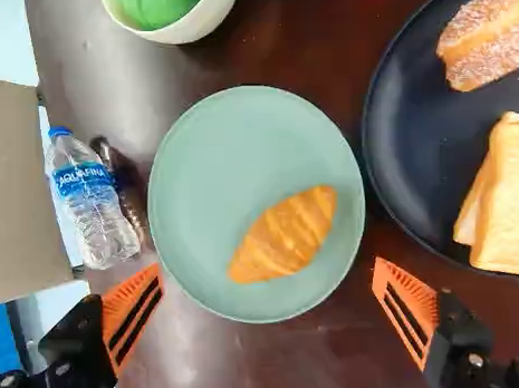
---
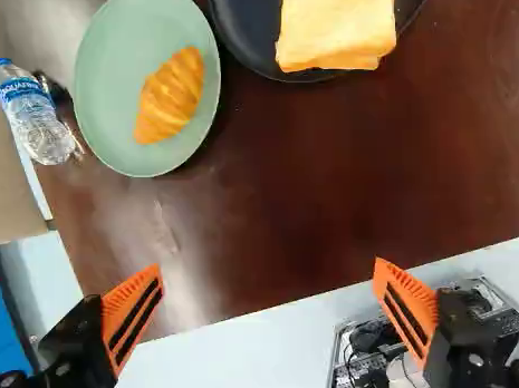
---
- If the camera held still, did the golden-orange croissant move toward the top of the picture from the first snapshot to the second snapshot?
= yes
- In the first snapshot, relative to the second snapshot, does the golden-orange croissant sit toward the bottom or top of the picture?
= bottom
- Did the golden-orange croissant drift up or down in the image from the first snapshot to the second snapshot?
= up
